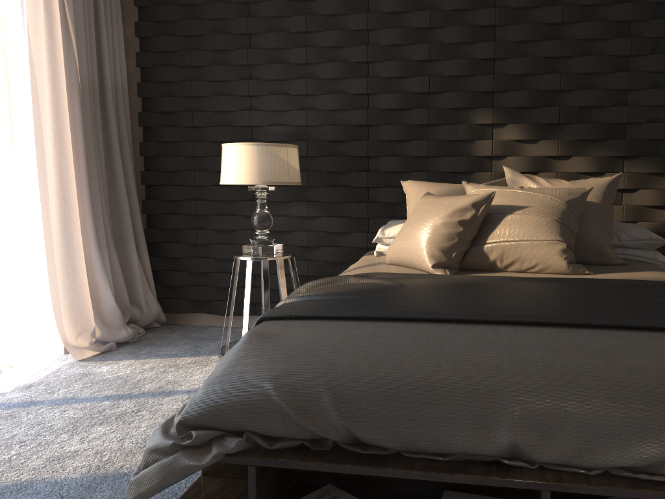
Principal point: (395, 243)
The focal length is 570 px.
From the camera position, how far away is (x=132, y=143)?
13.0 ft

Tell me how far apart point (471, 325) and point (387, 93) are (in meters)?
2.28

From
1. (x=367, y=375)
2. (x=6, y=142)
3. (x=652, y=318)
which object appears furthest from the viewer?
(x=6, y=142)

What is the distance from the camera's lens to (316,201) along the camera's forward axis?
3813 millimetres

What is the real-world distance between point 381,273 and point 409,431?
3.05ft

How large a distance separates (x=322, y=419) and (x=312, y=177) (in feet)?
7.85

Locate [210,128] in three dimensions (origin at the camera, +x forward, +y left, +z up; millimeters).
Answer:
(3851, 1248, 774)

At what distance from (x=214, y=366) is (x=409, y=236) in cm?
140

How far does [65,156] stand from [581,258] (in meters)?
2.84

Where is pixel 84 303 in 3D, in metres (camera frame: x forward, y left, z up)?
(3.30, 1.80, -0.34)

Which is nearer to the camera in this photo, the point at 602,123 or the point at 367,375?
the point at 367,375

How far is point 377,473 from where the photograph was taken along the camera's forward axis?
5.05 ft

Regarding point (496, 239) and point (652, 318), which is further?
point (496, 239)

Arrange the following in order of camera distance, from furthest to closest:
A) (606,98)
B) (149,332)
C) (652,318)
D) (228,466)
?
(149,332) > (606,98) > (228,466) > (652,318)

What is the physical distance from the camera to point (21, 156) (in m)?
2.90

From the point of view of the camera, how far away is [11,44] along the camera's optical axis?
9.16ft

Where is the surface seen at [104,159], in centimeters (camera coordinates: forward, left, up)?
(359, 183, 53)

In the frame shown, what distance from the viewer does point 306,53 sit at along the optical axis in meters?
3.69

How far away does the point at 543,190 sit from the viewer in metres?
2.75

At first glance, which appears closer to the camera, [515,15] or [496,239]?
[496,239]

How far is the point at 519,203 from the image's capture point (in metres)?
2.68

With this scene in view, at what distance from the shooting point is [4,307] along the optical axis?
2820mm

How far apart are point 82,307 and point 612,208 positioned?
3017mm
